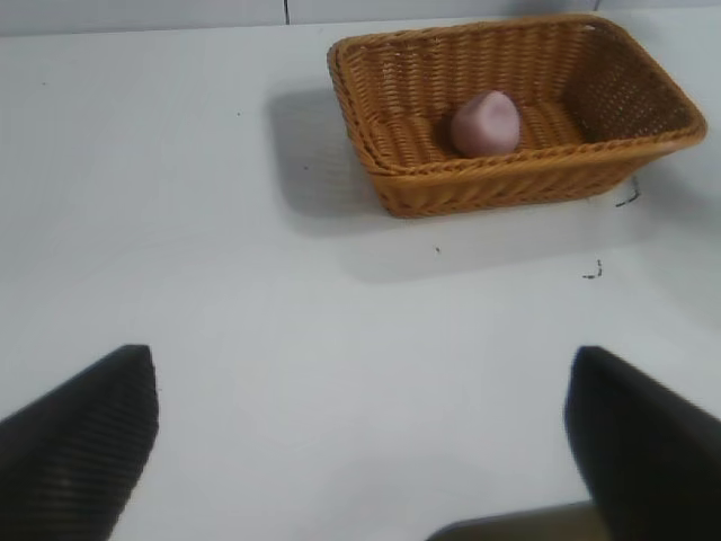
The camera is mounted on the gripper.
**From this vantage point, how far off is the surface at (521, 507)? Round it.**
13 inches.

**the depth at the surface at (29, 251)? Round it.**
17 inches.

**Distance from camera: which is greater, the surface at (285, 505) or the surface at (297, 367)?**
The surface at (297, 367).

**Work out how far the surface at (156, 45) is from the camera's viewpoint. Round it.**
23 inches.

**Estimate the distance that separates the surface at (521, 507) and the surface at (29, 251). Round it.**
15 inches.

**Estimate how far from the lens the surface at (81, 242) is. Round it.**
17 inches.

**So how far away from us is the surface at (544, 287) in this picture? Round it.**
17 inches.

